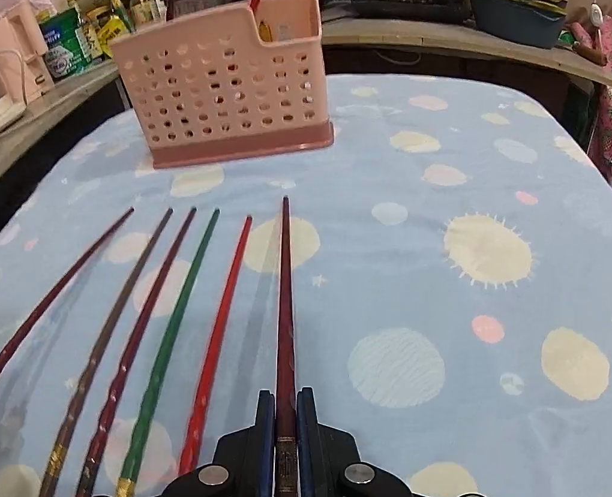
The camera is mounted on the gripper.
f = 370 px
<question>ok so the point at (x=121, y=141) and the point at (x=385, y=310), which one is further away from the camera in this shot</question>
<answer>The point at (x=121, y=141) is further away.</answer>
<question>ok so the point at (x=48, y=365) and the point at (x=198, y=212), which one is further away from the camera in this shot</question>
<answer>The point at (x=198, y=212) is further away.</answer>
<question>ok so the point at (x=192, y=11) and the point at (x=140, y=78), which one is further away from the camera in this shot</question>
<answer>The point at (x=192, y=11) is further away.</answer>
